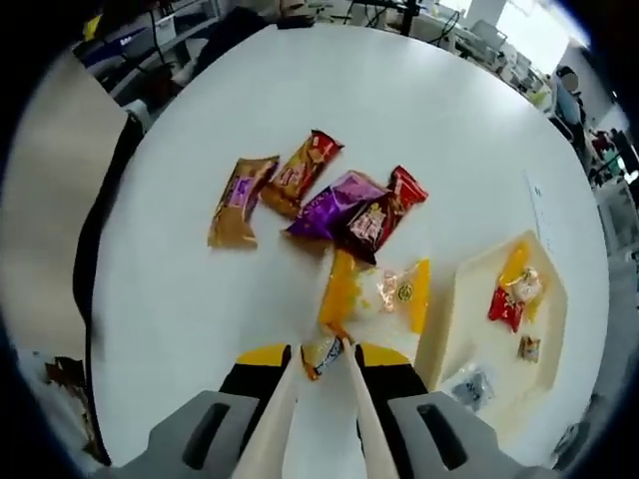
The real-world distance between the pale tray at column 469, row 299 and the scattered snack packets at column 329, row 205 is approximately 13.5 centimeters.
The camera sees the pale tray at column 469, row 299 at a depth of 13.7 centimeters.
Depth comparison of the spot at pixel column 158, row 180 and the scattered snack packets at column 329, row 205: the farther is the spot at pixel column 158, row 180.
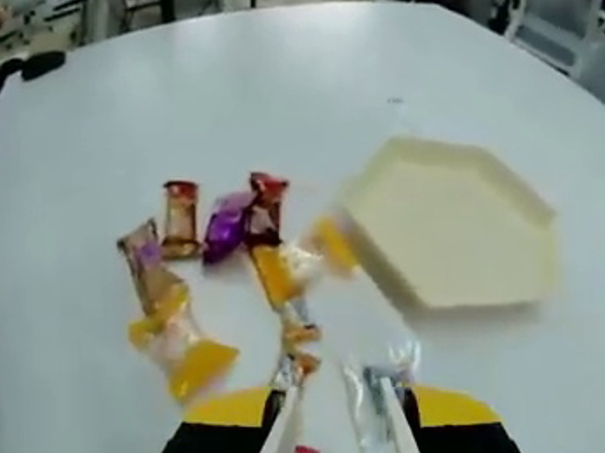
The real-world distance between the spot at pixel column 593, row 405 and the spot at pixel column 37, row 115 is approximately 74.8 centimeters.
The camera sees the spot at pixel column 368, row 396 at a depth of 22.8 centimeters.
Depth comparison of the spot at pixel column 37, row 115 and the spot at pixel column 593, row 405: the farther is the spot at pixel column 37, row 115.
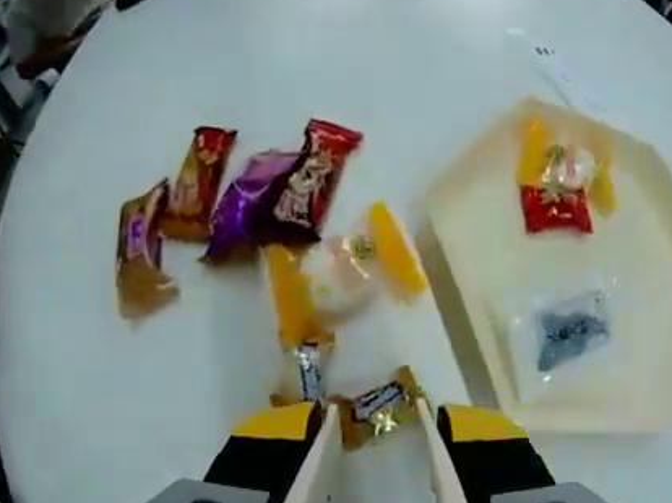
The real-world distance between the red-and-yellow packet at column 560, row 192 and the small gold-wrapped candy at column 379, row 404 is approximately 16.0 centimeters.
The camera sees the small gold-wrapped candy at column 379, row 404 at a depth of 14.6 centimeters.
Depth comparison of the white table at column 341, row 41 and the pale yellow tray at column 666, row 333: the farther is the white table.
